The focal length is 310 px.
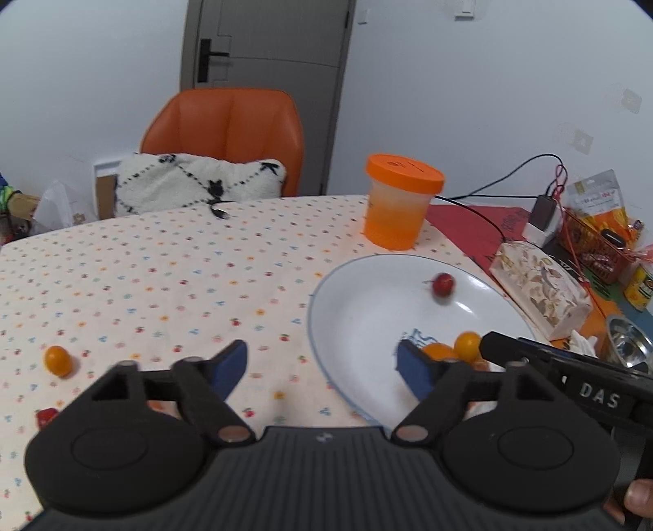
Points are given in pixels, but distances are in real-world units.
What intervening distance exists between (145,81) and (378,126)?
1.192 m

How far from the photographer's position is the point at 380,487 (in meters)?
0.044

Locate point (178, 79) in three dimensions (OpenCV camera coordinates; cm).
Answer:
(-72.6, -96.6, 116.2)

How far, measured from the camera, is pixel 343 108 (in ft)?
5.113

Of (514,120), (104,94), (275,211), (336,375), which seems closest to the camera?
(336,375)

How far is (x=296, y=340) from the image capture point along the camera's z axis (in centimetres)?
24.9

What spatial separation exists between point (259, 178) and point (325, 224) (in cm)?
37.5

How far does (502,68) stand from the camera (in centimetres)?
66.6

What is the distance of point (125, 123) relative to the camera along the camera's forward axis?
116.3 cm

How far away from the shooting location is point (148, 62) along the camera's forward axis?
40.57 inches

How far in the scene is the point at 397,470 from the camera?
0.158 ft

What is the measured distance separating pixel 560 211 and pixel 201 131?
940mm

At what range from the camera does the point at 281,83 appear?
1392mm

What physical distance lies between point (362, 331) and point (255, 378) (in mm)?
100

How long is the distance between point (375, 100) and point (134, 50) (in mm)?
1241

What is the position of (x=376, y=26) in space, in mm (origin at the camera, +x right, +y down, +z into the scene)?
(259, -1228, 1132)

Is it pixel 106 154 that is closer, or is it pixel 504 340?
pixel 504 340

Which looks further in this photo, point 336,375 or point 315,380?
point 315,380

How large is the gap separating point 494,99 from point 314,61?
106.3cm

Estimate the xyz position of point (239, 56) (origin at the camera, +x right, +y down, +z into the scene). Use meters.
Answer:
(-0.427, -1.098, 1.210)

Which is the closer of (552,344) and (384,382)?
(384,382)

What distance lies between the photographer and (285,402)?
0.202 metres

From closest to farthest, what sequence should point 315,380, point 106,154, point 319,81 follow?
1. point 315,380
2. point 106,154
3. point 319,81
